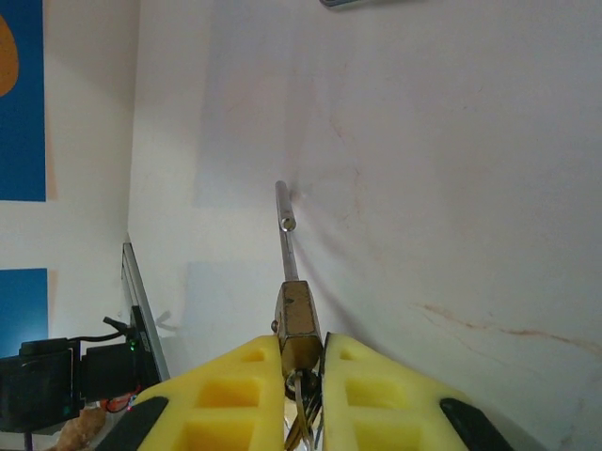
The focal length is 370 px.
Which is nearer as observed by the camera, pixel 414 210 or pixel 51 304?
pixel 414 210

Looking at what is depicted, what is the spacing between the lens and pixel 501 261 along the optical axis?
0.076 metres

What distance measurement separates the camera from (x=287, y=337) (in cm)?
8.5

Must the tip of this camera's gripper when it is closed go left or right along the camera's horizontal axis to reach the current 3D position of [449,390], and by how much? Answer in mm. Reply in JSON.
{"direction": "right", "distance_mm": 26}

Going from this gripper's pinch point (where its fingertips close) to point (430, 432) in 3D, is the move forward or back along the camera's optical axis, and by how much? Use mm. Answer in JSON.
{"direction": "back", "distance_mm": 36}

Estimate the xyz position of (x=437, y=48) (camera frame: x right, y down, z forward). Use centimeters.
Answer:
(3.4, -4.4, 9.0)

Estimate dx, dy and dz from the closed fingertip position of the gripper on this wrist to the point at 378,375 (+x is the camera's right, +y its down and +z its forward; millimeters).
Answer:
(14, -4, -22)

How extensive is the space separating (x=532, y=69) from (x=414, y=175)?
1.36 inches

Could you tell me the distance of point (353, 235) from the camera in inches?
4.64

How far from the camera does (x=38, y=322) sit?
0.678 meters

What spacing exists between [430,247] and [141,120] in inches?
20.77

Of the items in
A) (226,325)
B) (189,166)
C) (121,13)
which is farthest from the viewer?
(121,13)

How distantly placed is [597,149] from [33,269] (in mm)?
785

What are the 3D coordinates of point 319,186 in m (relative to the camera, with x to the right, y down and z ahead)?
(0.007, -0.014, 0.135)

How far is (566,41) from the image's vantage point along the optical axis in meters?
0.066

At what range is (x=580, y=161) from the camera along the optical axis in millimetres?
64

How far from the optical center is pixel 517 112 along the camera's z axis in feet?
0.242

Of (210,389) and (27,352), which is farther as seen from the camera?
(27,352)

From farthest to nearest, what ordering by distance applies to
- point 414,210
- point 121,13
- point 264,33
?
point 121,13 → point 264,33 → point 414,210

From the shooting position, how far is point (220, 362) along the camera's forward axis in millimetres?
77

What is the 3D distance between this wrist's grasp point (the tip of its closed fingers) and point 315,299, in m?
0.043

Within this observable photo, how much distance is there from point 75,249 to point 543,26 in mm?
752

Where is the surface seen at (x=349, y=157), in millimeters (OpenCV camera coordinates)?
(16, -22, 120)

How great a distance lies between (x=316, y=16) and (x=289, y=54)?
0.022 metres

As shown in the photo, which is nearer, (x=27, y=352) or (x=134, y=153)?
(x=27, y=352)

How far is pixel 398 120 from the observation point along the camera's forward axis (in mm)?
102

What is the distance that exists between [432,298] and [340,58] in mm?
84
